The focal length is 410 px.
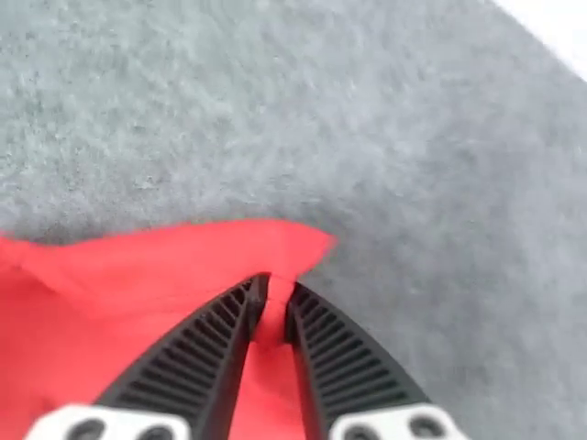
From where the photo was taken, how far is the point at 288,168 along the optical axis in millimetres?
222

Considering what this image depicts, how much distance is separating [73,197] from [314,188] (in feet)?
0.393

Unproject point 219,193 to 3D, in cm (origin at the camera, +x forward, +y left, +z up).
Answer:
(21.5, 4.3, 1.4)

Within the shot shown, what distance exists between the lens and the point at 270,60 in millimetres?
224

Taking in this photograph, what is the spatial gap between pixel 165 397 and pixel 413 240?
0.172 m

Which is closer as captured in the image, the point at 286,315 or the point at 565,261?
the point at 286,315

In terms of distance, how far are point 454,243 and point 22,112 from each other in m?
0.233

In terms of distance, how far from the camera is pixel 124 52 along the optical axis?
0.695ft

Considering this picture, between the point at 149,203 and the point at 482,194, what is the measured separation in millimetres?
182

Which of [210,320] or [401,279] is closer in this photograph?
[210,320]

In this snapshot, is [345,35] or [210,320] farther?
[345,35]

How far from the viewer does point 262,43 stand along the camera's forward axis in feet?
0.735

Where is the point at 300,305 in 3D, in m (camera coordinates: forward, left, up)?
(0.125, 0.000, -0.026)

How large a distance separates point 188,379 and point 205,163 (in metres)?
0.143

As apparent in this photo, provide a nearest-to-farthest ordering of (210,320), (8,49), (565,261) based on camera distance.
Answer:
(210,320) < (8,49) < (565,261)

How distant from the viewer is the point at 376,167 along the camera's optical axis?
0.229 meters

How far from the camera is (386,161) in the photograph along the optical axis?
230 mm

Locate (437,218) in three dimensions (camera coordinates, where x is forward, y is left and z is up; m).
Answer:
(0.232, -0.076, 0.001)

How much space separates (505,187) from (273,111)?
0.138 m

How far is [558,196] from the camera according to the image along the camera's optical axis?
24.1 cm

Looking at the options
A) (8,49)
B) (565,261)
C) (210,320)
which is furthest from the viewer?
(565,261)

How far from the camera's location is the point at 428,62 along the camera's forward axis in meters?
0.238

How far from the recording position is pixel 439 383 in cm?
22.4
